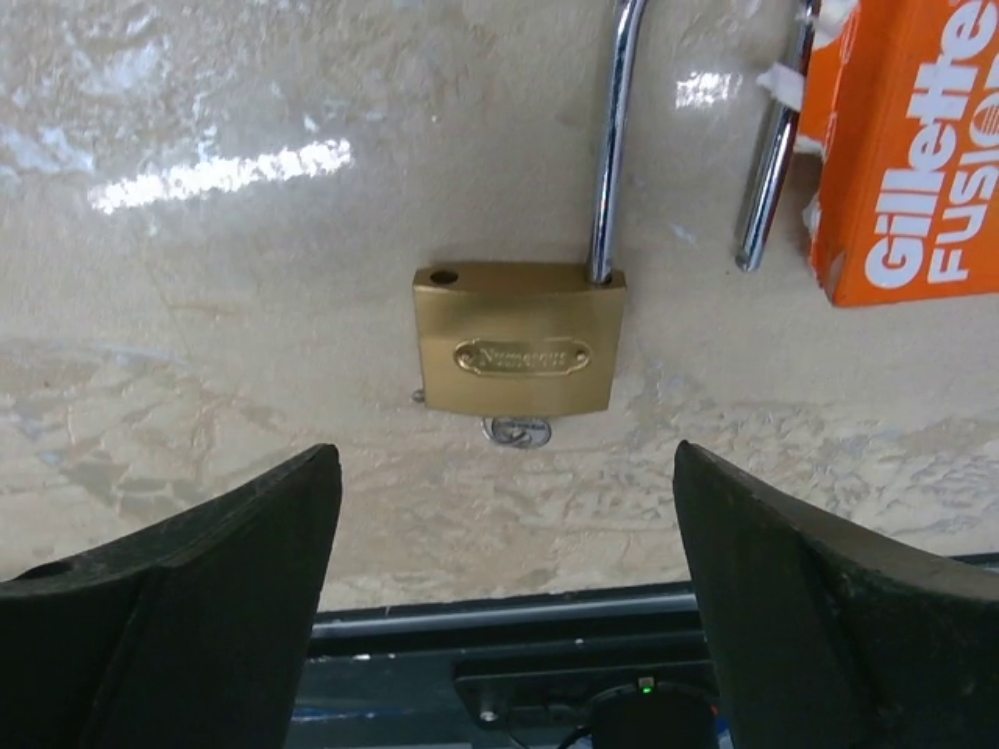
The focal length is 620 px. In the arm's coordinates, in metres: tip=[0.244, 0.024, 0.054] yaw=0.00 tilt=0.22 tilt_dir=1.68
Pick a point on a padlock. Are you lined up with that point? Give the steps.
Padlock: pixel (519, 336)
Spot straight below the gripper: (510, 372)
Offset right in the picture ≈ 0.003 m
Offset up in the picture ≈ 0.013 m
Picture right, in the arm's axes = (cos(yaw), sin(yaw)) = (cos(0.00), sin(0.00)) = (1.000, 0.000)
Picture up, in the arm's axes = (-sin(yaw), cos(yaw)) = (0.000, 1.000)
Move = offset right * picture right + offset up * picture up = 0.003 * (1.000, 0.000) + 0.013 * (0.000, 1.000) = (0.003, 0.013) m
Goal = tip + move = (0.244, 0.024) + (0.003, 0.013) = (0.247, 0.037) m
Length of the move = sqrt(0.003^2 + 0.013^2) = 0.013 m
Lined up (within 0.02 m)? 0.013 < 0.02, so yes
